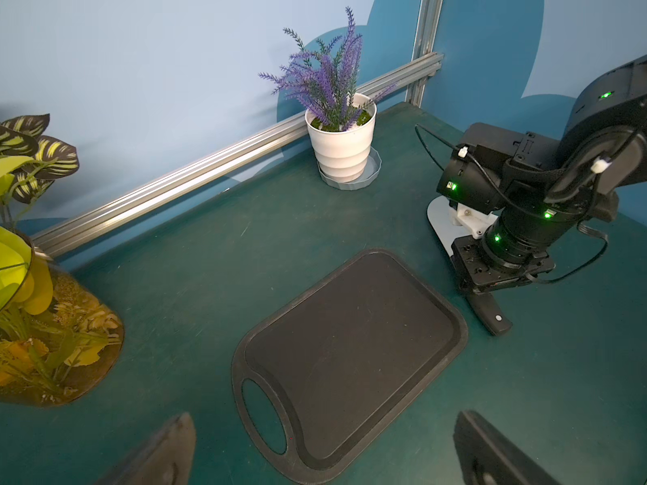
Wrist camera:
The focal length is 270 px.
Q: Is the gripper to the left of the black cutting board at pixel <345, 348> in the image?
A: Yes
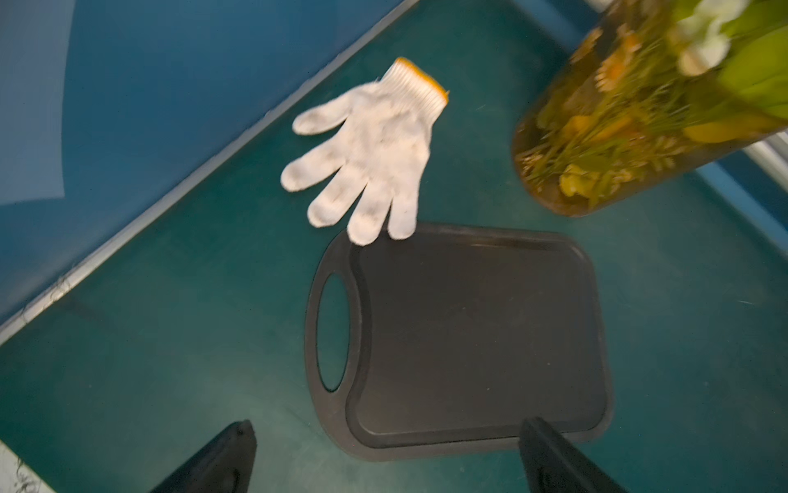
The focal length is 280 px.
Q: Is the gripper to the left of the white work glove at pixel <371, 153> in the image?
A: No
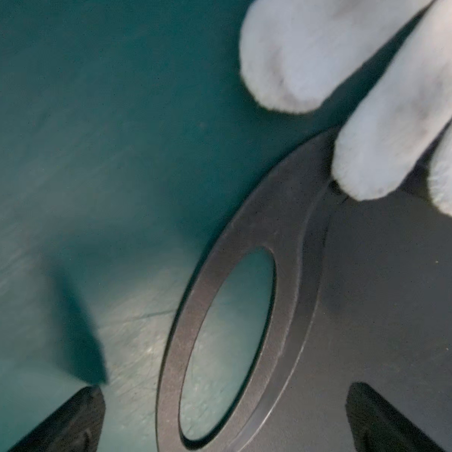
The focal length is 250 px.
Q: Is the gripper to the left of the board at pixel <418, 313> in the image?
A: Yes
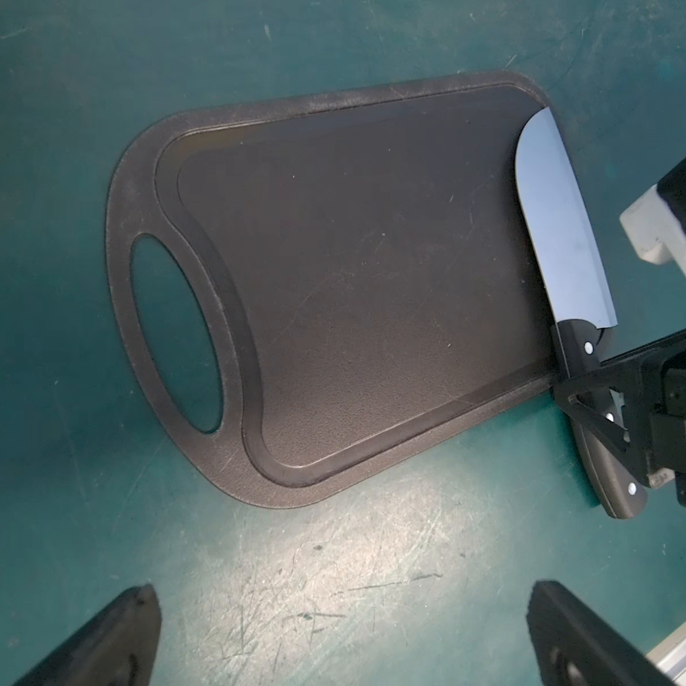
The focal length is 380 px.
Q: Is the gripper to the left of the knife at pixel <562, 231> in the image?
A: Yes
